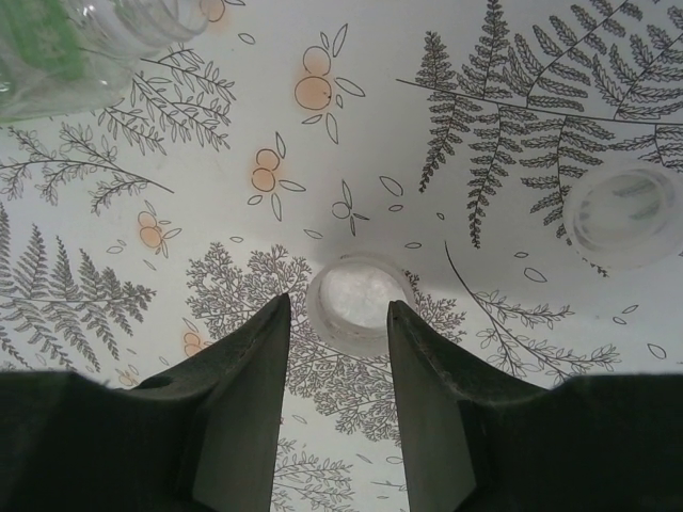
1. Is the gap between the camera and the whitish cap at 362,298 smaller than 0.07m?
no
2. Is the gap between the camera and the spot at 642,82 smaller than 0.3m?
yes
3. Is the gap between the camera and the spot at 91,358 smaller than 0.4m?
yes
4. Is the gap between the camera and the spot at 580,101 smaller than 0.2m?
yes
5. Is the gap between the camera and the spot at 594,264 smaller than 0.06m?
no
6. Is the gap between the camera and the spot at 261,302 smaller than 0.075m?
no
